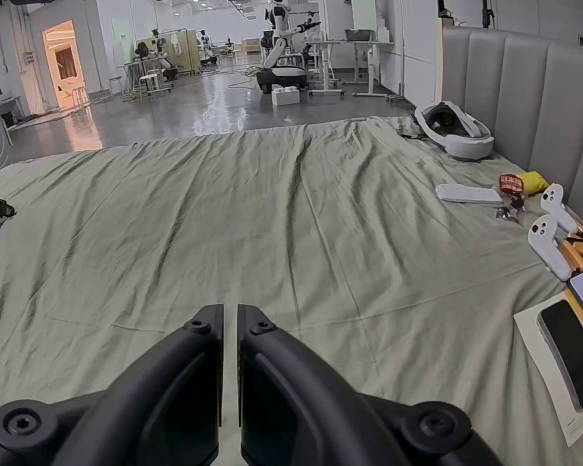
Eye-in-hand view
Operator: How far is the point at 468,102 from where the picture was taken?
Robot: 77.7 cm.
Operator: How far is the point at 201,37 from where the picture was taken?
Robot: 530.1 cm.
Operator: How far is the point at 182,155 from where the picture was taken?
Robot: 77.4 cm.
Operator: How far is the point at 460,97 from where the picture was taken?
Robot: 81.1 cm.
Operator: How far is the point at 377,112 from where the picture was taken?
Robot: 285.8 cm.
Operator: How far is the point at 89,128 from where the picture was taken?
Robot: 332.5 cm.
